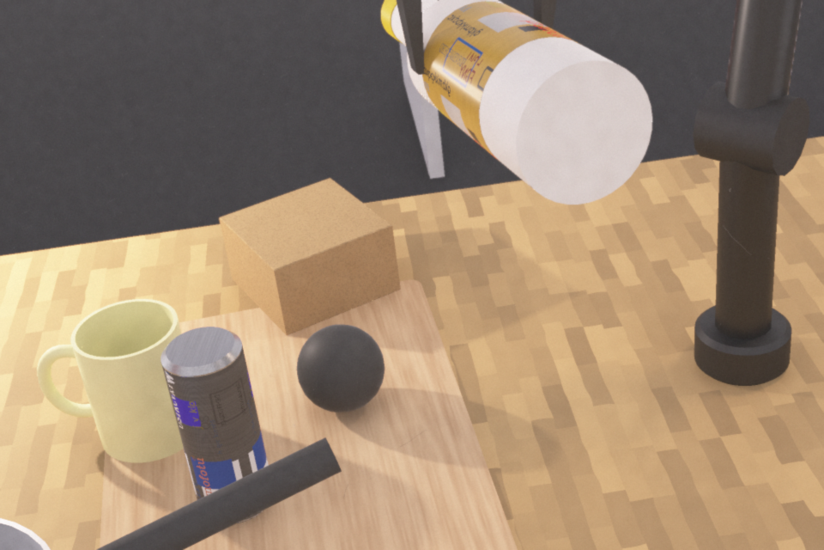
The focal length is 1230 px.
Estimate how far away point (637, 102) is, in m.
0.496
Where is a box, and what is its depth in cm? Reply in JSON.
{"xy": [311, 254], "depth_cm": 102.0}
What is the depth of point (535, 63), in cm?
49.5
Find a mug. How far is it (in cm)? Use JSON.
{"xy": [122, 381], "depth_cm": 87.7}
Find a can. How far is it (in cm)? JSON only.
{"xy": [214, 407], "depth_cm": 79.3}
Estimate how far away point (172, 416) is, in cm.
90.8
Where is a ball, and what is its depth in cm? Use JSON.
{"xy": [340, 368], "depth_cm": 90.1}
